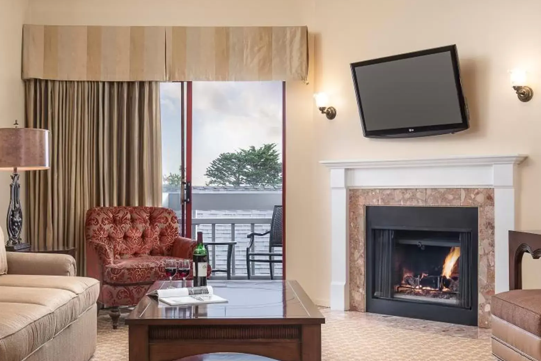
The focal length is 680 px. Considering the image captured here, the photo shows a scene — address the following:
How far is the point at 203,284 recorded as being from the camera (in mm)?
3417

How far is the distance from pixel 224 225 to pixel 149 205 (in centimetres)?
105

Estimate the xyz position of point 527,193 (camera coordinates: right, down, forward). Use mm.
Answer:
(1841, 98, 4906)

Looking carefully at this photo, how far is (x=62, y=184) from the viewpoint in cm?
597

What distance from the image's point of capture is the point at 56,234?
235 inches

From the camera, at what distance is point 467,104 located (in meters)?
5.19

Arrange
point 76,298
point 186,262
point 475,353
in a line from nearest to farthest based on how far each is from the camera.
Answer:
point 76,298
point 475,353
point 186,262

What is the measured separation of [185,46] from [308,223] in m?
1.92

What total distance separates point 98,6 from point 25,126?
126cm

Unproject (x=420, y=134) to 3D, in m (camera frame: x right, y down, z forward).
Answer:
(1.16, -0.36, 5.33)

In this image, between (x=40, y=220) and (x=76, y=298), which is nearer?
(x=76, y=298)

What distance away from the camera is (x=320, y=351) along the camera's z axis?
2763 millimetres

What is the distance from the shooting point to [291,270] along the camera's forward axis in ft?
20.2

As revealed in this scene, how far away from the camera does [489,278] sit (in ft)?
16.6

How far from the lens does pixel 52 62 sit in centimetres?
599

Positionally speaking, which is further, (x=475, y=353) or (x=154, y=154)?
(x=154, y=154)

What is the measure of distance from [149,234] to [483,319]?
2.75 meters

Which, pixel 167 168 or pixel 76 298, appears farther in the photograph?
pixel 167 168

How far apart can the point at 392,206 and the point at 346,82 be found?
1144 mm

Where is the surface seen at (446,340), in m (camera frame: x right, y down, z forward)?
(1.19, 1.09, 4.61)

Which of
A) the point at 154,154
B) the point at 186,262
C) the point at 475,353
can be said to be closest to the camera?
the point at 475,353

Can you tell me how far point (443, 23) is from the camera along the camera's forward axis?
17.5 feet

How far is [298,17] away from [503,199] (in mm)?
2437
